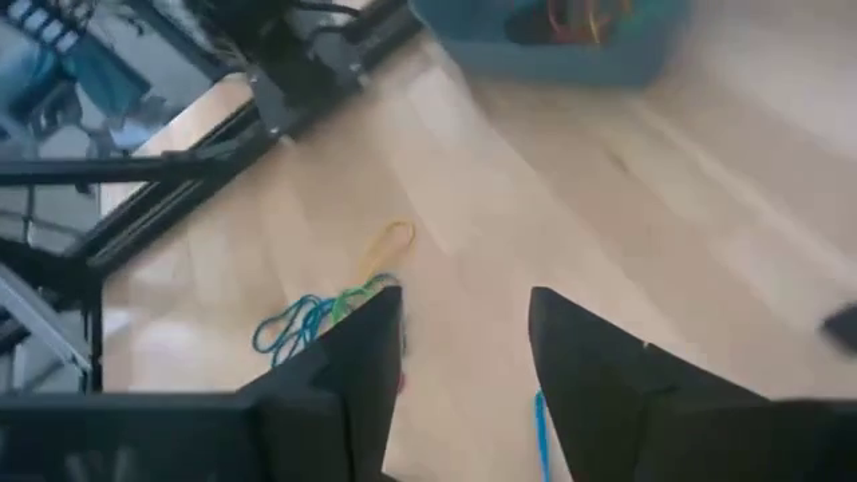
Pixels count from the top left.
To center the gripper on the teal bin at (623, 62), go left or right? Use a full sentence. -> To bring the tool in line with the teal bin, nudge it right.
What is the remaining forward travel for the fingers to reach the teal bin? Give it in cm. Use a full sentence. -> Along where the gripper points, the separation between its tips and the teal bin is 22.5 cm.
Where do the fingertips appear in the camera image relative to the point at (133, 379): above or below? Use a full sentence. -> The fingertips appear above the point at (133, 379) in the camera image.
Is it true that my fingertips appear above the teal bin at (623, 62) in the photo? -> No.
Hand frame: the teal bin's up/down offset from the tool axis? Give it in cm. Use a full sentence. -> The vertical component of the teal bin's offset from the gripper axis, in the wrist image, is 6.5 cm up.
